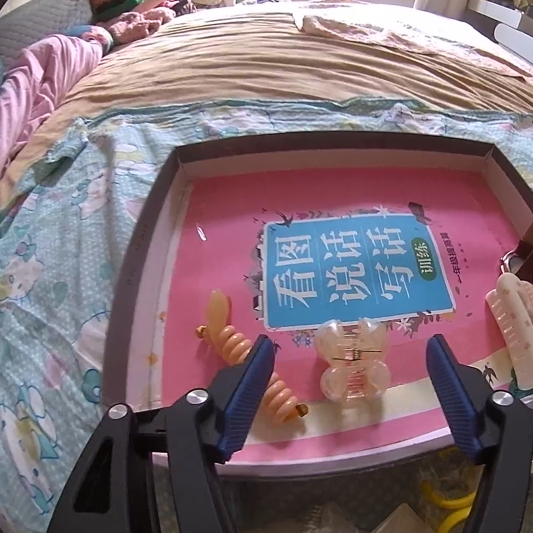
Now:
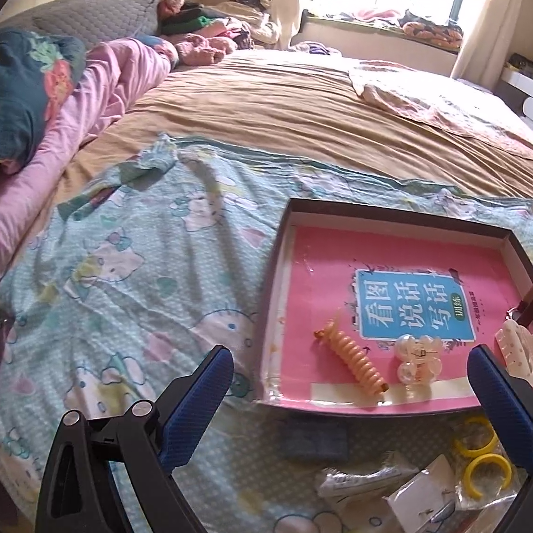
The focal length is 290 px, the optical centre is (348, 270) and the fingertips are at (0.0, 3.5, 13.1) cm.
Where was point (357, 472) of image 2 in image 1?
out of view
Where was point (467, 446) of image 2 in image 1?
[443, 493]
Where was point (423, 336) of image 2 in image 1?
[361, 318]
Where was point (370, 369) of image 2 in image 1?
[272, 386]
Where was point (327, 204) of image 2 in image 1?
[227, 142]
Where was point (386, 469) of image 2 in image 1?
out of view
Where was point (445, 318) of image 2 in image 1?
[404, 280]
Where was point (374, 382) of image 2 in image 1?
[278, 406]
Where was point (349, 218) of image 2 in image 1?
[259, 155]
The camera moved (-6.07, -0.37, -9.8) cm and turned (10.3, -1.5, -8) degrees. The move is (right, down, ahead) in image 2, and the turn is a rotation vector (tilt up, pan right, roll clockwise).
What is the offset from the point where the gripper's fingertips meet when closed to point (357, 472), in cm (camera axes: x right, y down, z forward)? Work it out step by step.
Same point in image 1: out of view, so can't triangulate
Estimated depth ≈ 17.5 cm
Right of the camera ≈ 0.6 cm
Down from the camera ≈ 14.8 cm
Offset = (right, down, depth) - fingertips = (0.6, 14.8, 17.5) - (0.0, 3.5, 13.1) = (0.6, 11.3, 4.4) cm
Between the fingers? no
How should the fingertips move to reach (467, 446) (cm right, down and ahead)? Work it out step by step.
Same point in image 1: (443, 493)
Lens distortion: too large to triangulate
Estimated depth ≈ 18.4 cm
Right of the camera ≈ 9.4 cm
Down from the camera ≈ 13.9 cm
Offset = (right, down, depth) - fingertips = (9.4, 13.9, 18.4) - (0.0, 3.5, 13.1) = (9.4, 10.4, 5.3) cm
Between the fingers? no
